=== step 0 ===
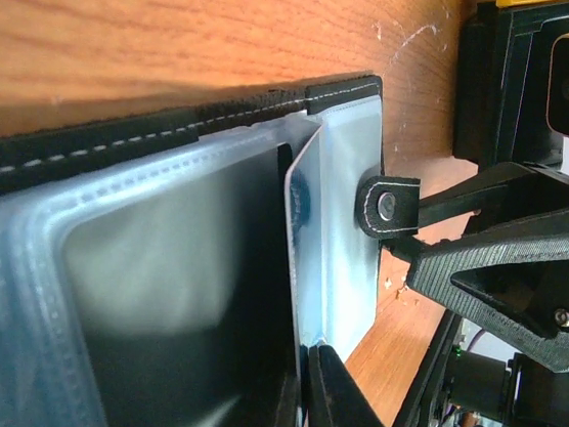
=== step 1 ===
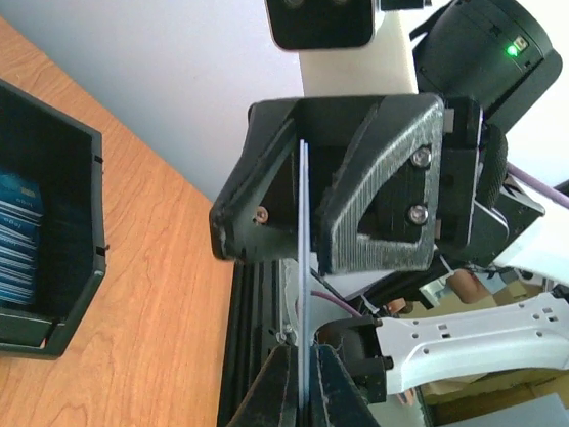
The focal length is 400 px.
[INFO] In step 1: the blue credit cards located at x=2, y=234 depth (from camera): 29.2 cm
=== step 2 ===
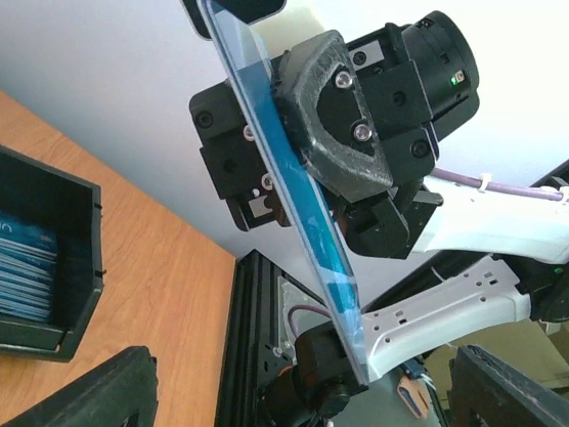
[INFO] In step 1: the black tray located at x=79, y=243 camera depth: 28.8 cm
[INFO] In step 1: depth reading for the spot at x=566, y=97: 56.7 cm
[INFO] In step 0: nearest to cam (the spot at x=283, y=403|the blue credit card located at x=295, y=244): the spot at x=283, y=403
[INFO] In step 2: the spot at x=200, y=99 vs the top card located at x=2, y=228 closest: the spot at x=200, y=99
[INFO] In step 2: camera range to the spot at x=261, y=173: 18.8 cm
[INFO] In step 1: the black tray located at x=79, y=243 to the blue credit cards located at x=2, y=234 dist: 5.8 cm
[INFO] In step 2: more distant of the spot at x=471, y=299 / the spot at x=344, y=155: the spot at x=471, y=299
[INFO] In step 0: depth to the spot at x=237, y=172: 7.2 cm
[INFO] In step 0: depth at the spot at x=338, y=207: 11.8 cm
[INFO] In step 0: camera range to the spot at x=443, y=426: 42.7 cm
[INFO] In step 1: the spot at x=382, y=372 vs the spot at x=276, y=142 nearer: the spot at x=276, y=142
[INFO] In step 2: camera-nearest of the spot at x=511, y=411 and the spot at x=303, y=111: the spot at x=511, y=411
